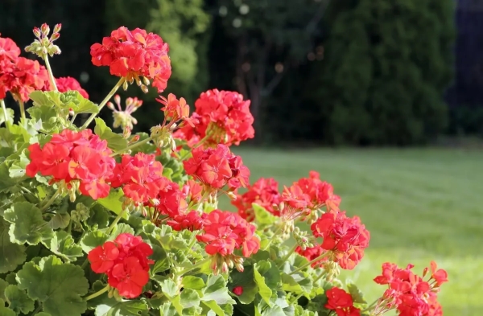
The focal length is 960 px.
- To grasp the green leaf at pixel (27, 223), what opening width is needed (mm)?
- 56 millimeters.
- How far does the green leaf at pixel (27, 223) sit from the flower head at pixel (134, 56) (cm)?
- 24.0 centimeters.
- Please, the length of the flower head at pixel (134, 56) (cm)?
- 10.0 centimeters.
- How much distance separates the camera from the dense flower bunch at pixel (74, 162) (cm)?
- 101.5 centimeters.
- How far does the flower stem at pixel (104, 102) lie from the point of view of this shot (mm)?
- 1200 millimeters.
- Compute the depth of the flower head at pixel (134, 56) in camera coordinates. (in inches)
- 46.1 inches.
